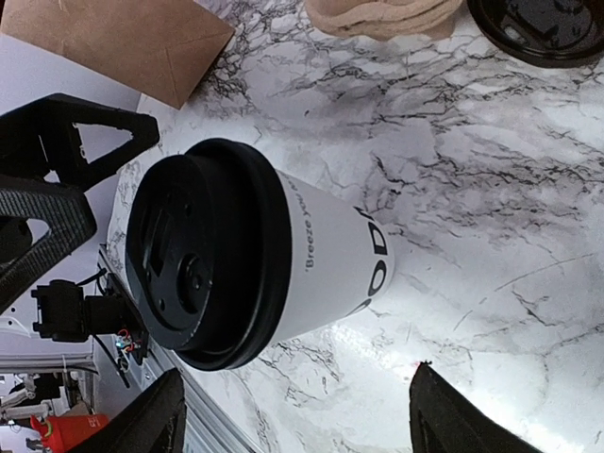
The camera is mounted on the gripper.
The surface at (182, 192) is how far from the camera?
10.1 centimetres

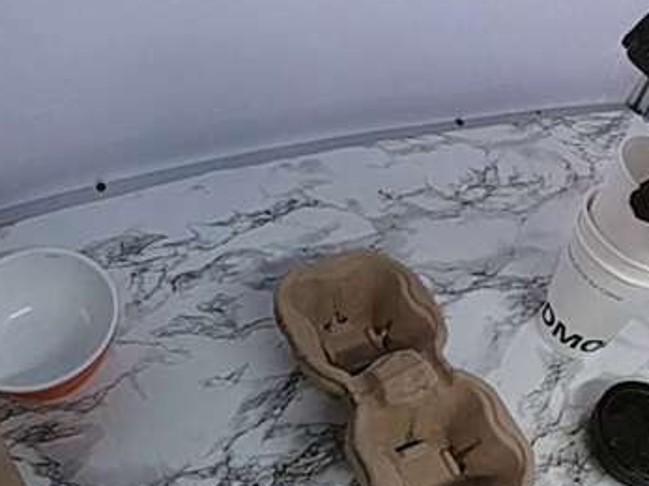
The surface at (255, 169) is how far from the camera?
59.5 centimetres

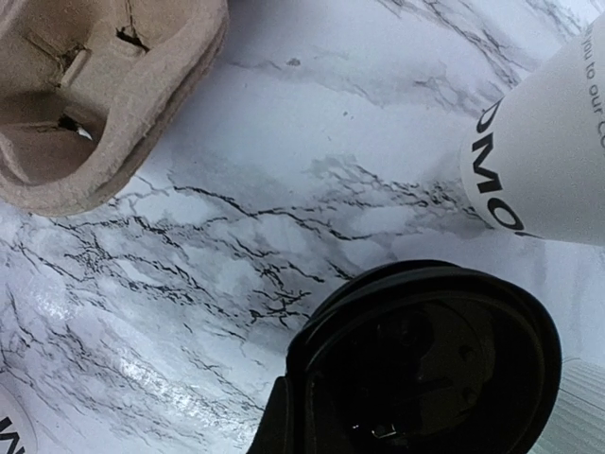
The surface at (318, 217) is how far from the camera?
13.5 centimetres

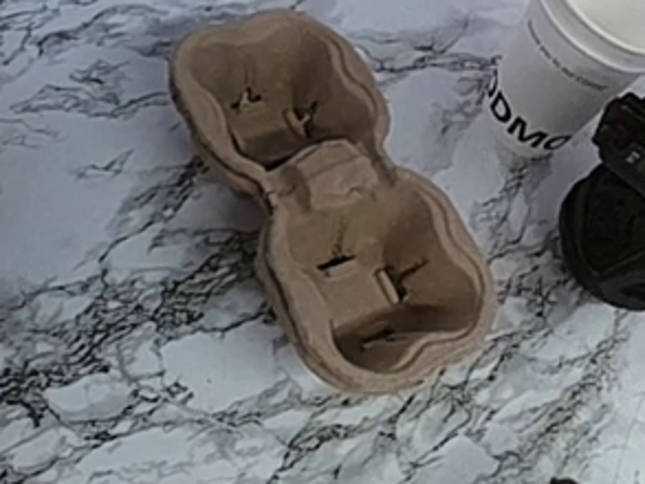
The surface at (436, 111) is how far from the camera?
47.8 centimetres

